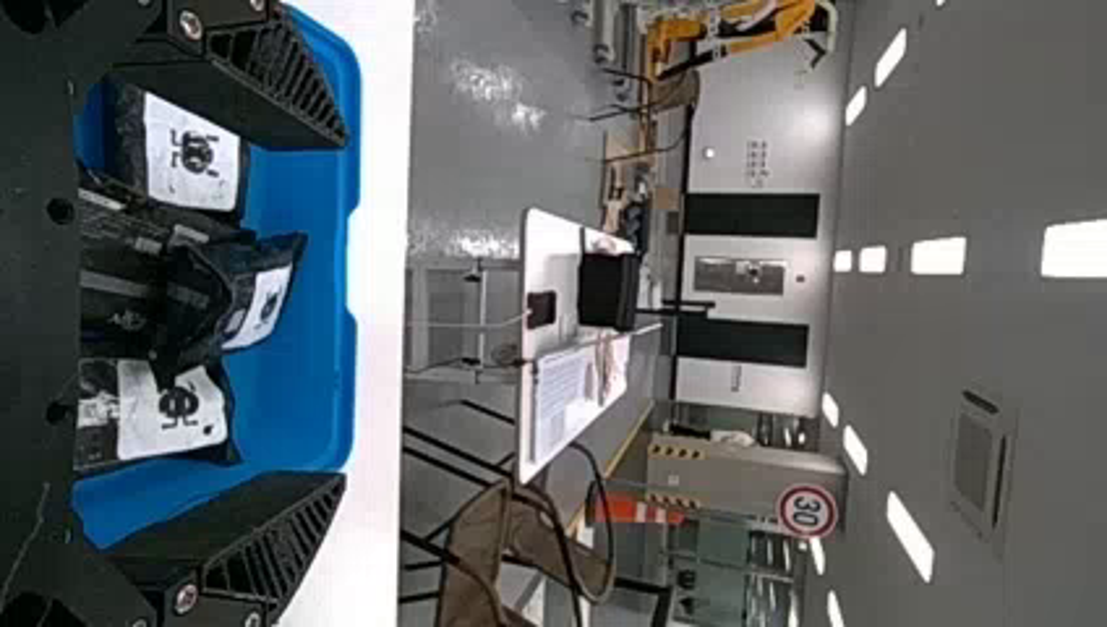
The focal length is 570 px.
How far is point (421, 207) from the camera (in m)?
2.150
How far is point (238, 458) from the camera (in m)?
0.393
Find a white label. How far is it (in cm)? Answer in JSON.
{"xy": [194, 165], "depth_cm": 34.2}
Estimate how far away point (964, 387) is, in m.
3.984
